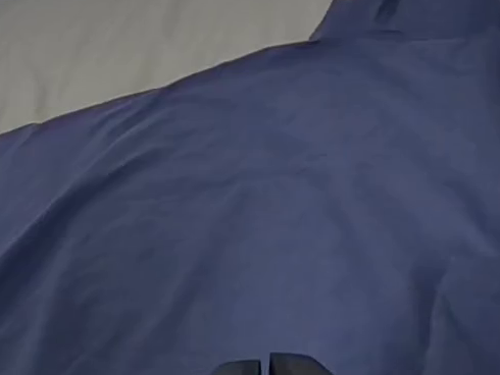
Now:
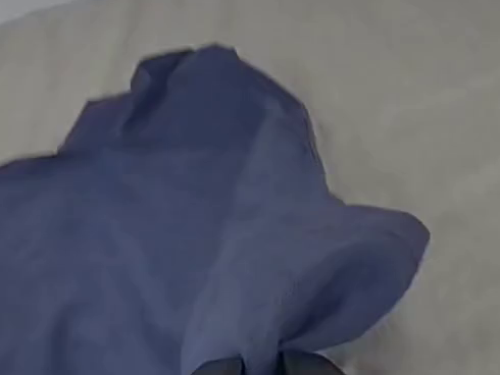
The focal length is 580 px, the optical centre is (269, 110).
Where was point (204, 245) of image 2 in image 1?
[478, 111]
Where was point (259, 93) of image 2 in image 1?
out of view
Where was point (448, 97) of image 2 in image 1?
out of view
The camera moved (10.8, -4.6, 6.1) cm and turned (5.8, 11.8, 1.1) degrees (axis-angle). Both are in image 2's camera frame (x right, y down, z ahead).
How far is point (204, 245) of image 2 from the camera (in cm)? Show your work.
In image 1: (478, 111)
Lens distortion: too large to triangulate
Depth by eye ~ 36.6 cm
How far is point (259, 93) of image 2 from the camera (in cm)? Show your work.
In image 1: out of view, so can't triangulate
Depth by eye ~ 48.7 cm
